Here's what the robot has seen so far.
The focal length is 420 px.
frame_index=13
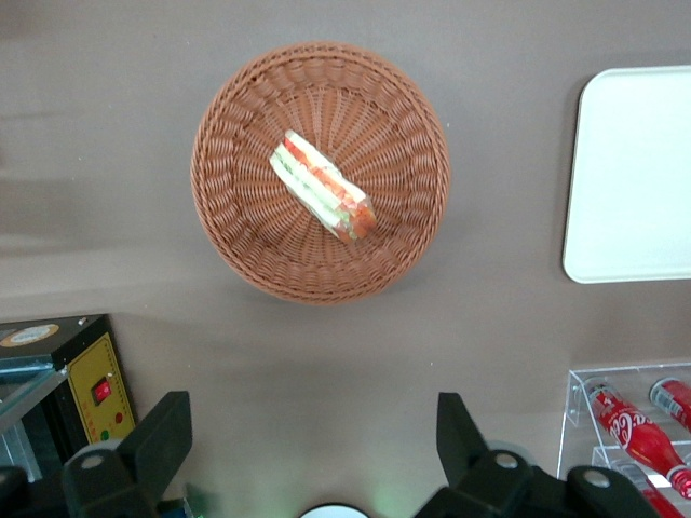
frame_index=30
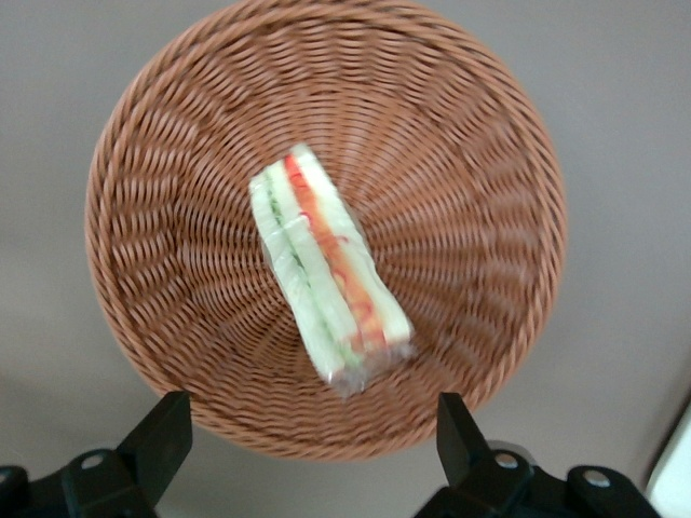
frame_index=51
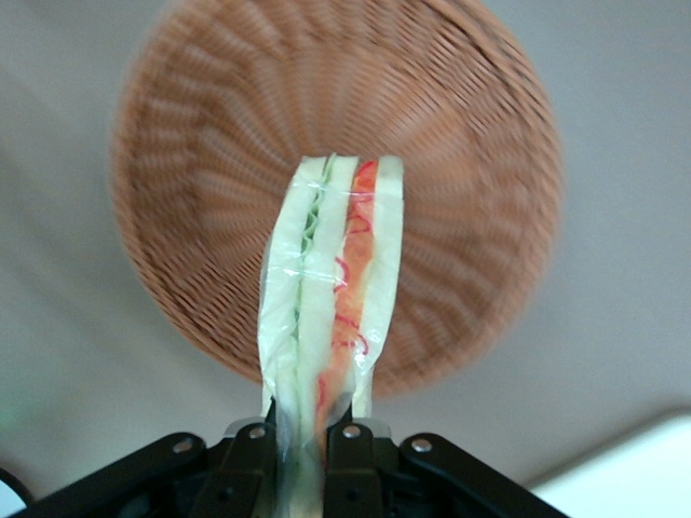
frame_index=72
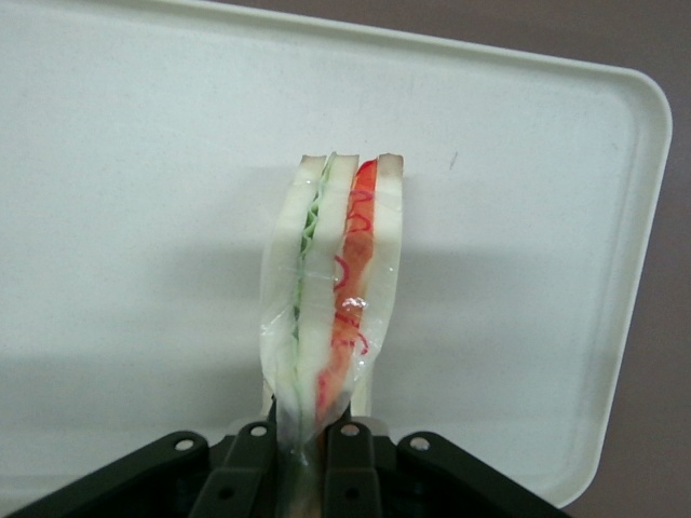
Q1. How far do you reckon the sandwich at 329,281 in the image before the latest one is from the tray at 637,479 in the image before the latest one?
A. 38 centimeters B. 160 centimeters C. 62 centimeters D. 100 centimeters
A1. A

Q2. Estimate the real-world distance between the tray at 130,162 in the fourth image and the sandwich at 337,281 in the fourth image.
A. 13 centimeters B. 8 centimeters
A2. A

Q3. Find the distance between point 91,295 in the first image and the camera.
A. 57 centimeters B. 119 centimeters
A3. A

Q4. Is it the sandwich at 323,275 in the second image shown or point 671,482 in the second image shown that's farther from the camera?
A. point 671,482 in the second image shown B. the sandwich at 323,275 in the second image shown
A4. A

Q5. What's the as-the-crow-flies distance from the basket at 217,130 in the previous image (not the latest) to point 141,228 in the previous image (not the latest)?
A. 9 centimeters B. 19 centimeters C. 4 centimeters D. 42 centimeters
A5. A

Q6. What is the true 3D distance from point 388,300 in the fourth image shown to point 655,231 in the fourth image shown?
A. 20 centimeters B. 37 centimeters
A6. A

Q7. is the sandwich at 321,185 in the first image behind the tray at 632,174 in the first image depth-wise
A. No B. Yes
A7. A

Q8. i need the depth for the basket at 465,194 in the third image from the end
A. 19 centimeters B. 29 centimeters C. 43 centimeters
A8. B

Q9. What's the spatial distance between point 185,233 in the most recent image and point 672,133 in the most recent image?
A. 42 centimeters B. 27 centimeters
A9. B

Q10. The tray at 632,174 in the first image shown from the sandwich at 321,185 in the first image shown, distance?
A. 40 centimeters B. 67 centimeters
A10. A

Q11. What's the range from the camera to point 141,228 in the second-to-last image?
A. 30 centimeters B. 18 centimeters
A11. A

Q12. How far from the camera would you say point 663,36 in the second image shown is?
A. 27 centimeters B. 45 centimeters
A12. A

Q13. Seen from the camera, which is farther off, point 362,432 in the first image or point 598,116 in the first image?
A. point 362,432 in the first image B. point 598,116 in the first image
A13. A

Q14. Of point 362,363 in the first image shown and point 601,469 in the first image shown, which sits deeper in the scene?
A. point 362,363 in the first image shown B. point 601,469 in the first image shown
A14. A

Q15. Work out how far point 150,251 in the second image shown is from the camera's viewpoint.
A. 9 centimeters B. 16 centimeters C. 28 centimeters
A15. C

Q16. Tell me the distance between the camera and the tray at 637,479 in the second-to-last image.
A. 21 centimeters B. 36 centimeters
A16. B

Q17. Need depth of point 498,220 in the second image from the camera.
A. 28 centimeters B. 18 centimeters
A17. A

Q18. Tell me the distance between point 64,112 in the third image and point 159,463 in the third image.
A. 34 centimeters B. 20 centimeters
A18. A

